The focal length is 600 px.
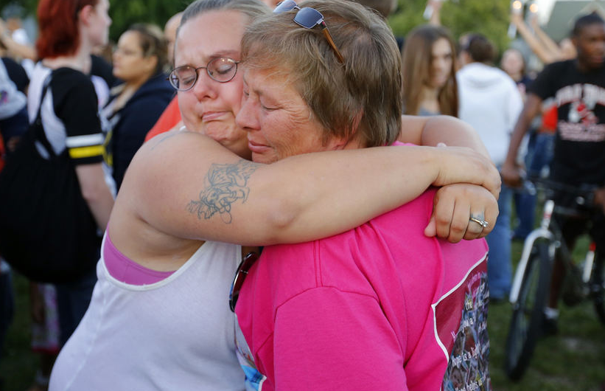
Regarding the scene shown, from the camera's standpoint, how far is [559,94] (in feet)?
17.4

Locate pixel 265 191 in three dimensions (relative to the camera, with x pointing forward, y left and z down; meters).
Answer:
(1.25, 0.08, -0.01)

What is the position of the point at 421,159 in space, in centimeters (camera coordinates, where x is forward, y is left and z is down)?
(134, -27, -8)

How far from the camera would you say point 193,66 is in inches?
65.3

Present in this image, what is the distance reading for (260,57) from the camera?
1.25 m

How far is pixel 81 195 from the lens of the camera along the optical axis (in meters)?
3.15

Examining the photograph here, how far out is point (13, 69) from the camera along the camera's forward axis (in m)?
5.83

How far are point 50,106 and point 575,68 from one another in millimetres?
4313

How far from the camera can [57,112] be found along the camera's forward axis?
3.10m

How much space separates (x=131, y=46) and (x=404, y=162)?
4.12 m

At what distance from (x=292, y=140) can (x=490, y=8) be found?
1322 inches

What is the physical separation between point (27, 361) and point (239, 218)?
4575 mm

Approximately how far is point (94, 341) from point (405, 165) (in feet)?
3.24

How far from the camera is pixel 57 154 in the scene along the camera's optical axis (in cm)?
319

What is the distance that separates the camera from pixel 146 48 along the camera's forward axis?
4.96 meters

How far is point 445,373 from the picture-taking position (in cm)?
129

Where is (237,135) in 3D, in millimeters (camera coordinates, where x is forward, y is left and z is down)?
(1639, 177, -164)

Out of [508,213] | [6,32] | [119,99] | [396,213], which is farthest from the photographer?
[6,32]

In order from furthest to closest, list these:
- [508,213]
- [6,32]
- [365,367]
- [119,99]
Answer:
[6,32] → [508,213] → [119,99] → [365,367]

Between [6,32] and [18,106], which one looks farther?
[6,32]

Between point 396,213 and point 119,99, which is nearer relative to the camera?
point 396,213

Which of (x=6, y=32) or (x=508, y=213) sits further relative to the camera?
(x=6, y=32)

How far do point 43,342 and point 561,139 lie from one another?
465cm
